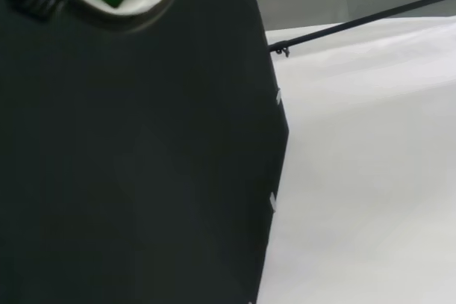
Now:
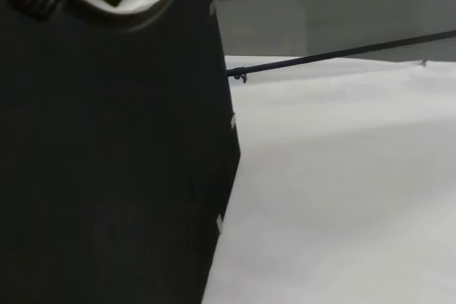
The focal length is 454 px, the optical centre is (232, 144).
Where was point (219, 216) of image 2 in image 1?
[272, 194]
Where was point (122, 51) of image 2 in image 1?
[159, 37]
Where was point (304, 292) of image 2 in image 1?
[366, 265]
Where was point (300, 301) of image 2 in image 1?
[363, 274]
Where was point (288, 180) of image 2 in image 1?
[340, 152]
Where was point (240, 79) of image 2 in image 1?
[282, 53]
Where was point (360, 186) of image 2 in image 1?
[418, 152]
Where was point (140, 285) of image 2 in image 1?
[200, 268]
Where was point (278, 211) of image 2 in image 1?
[333, 185]
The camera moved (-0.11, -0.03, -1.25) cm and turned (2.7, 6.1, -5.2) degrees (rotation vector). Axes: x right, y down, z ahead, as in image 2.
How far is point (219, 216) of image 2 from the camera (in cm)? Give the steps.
Same point in image 1: (272, 194)
Lens distortion: small
Corrected for the turn = (272, 194) rotated by (-2.7, -6.1, 5.2) degrees = (218, 217)
Shift in x = 218 - 219 = -1 px, too small to triangulate
Depth by eye ≈ 98.4 cm
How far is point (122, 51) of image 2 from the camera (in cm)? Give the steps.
Same point in image 1: (159, 37)
Lens distortion: small
Corrected for the turn = (159, 37) rotated by (-2.7, -6.1, 5.2) degrees = (119, 49)
Shift in x = 119 - 122 = -3 px, too small to triangulate
Depth by eye ≈ 56.5 cm
